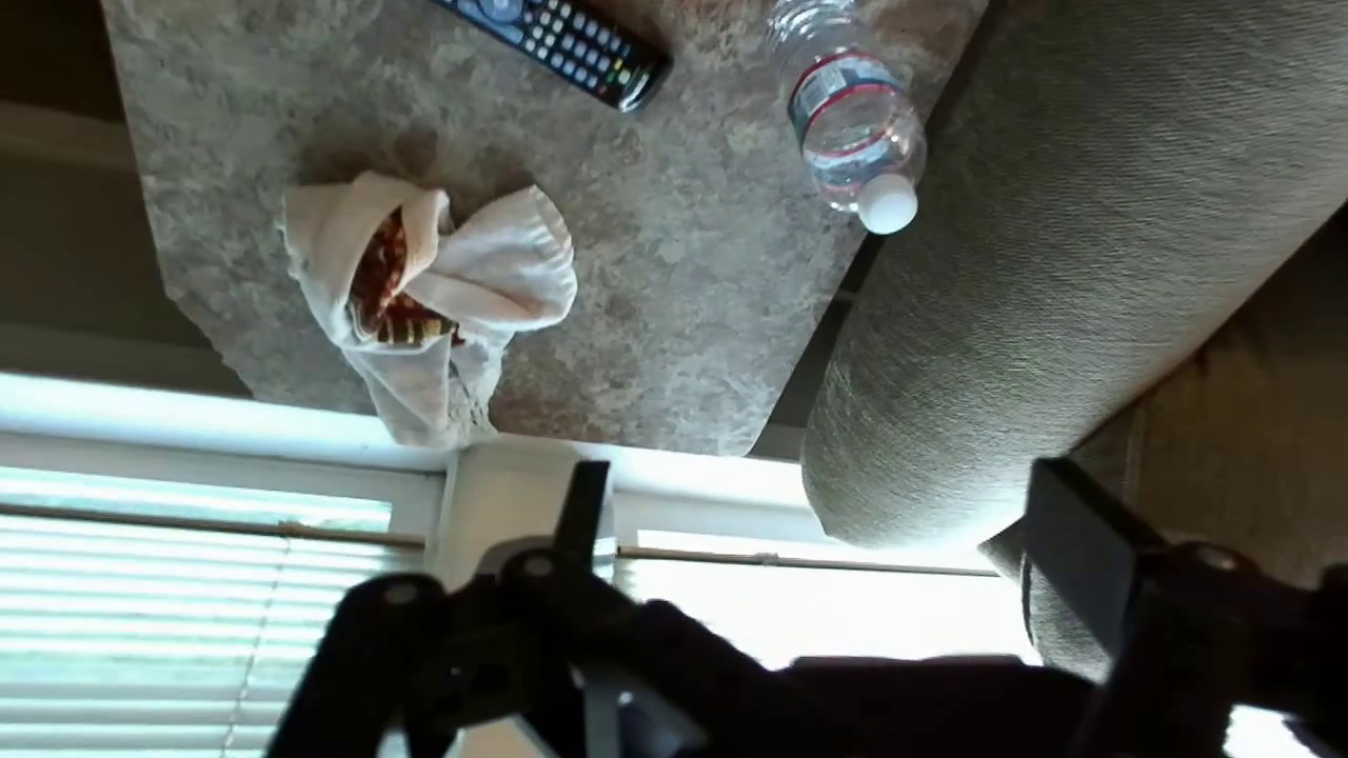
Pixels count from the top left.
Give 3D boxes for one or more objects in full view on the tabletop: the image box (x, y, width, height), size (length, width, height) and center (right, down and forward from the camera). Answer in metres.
- white cloth: [283, 173, 294, 274], [0.278, 0.182, 0.088], [-0.166, -0.035, 0.616] m

